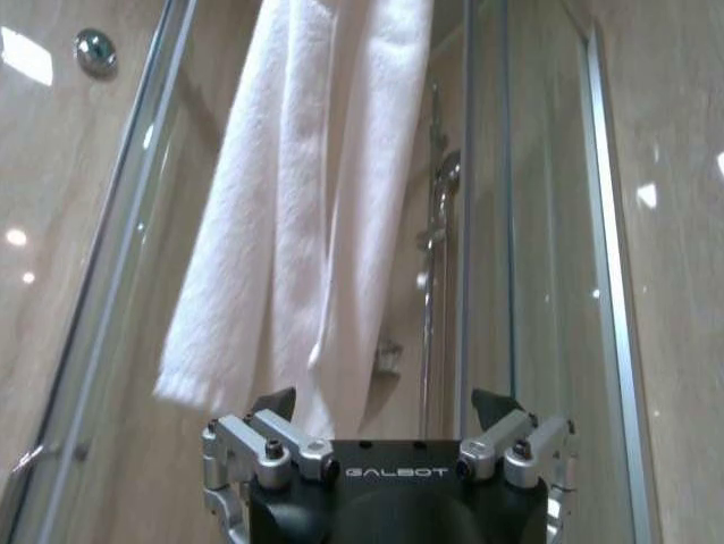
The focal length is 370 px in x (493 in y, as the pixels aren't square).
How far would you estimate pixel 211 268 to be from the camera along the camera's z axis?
0.286 meters

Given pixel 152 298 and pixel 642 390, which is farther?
pixel 152 298

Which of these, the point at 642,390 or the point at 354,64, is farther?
the point at 642,390

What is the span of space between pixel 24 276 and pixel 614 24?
1.455 metres

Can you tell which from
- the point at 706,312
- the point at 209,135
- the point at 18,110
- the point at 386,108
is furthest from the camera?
the point at 209,135

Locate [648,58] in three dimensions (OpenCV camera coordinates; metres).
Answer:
(0.627, -0.350, 0.803)

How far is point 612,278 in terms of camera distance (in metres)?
0.679

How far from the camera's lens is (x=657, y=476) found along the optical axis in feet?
1.971

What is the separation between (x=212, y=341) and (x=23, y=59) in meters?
1.043

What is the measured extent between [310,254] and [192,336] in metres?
0.101

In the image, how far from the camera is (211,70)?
3.850ft

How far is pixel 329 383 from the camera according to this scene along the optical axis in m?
0.286

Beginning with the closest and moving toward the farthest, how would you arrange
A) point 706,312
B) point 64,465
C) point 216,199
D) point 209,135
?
1. point 216,199
2. point 64,465
3. point 706,312
4. point 209,135

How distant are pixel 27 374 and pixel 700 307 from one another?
4.356ft

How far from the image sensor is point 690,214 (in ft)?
2.159

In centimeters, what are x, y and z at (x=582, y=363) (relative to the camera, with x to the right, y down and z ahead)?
(37.1, 11.6, 61.3)

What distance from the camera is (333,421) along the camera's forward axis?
0.964 ft

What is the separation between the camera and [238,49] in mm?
1238

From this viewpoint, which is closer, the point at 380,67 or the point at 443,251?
the point at 380,67

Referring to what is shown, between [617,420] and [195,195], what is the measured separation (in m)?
1.101

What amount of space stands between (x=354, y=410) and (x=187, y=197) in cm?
94.5

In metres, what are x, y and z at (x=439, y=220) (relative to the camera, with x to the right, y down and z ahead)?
(0.235, -0.116, 1.120)

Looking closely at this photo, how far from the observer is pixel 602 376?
24.69 inches
